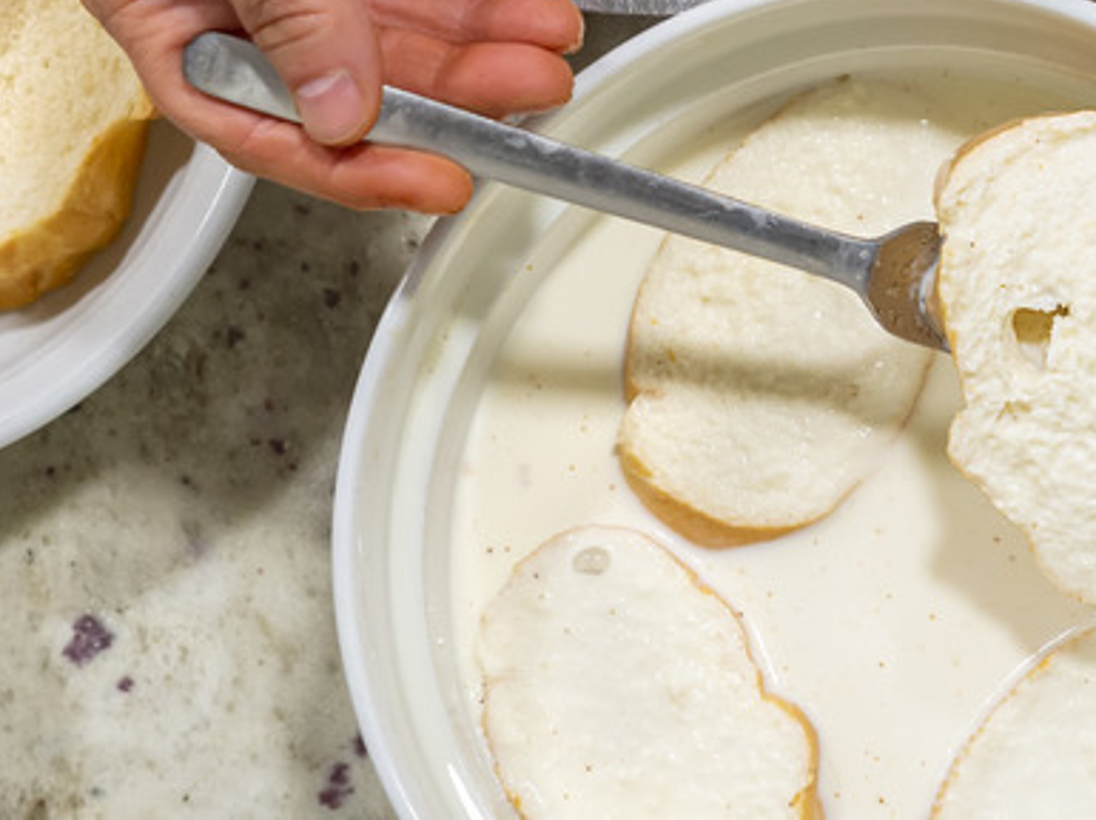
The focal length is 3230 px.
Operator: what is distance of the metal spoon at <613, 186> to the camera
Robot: 65.3 centimeters.
